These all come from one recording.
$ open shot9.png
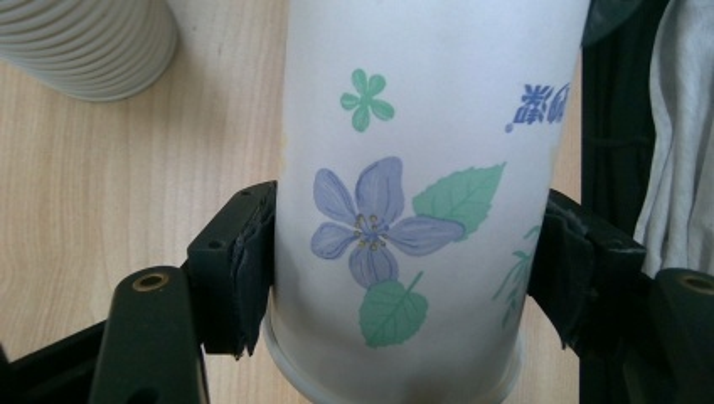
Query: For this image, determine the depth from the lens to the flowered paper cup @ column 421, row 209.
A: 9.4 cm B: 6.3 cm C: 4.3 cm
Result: B
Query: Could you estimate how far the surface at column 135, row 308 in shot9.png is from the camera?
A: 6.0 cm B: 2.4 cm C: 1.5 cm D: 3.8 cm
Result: A
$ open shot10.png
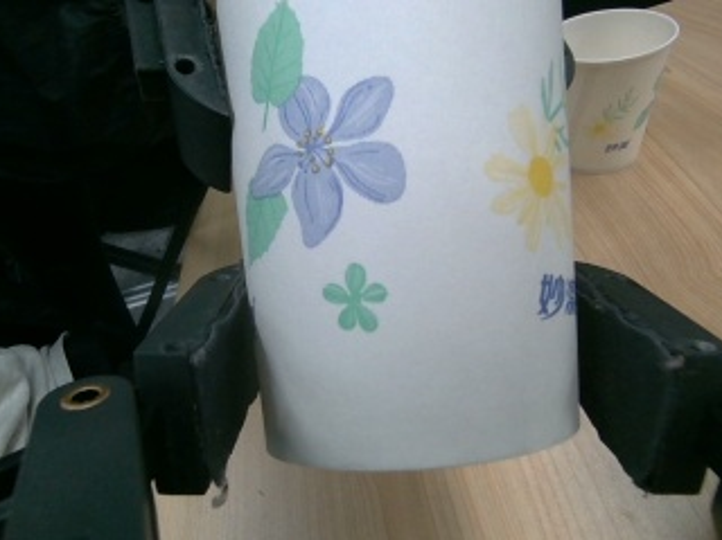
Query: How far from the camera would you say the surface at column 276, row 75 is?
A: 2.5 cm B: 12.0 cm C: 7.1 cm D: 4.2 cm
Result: C
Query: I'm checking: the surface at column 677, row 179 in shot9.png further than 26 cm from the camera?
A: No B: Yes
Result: A
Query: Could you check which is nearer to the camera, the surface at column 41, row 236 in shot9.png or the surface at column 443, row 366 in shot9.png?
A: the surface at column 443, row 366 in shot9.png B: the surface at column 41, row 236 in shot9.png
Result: A
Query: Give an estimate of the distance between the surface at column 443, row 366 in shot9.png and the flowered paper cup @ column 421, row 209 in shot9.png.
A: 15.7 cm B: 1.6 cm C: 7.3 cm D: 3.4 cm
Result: D
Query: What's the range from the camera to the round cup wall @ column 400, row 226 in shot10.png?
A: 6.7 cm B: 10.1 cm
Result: A
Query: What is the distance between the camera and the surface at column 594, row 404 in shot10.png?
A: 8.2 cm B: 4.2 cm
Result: A
